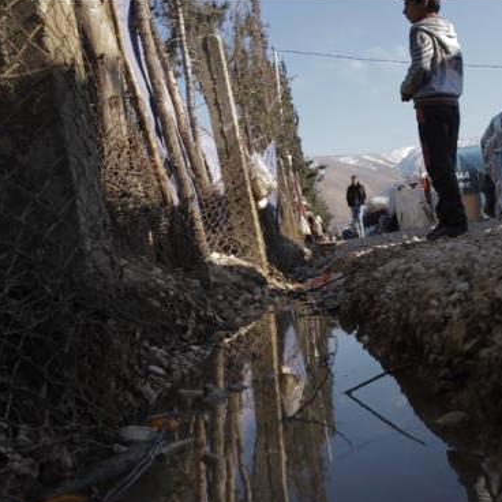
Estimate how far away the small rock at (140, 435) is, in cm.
195.2
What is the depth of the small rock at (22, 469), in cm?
164.0
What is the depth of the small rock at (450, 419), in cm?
180.9
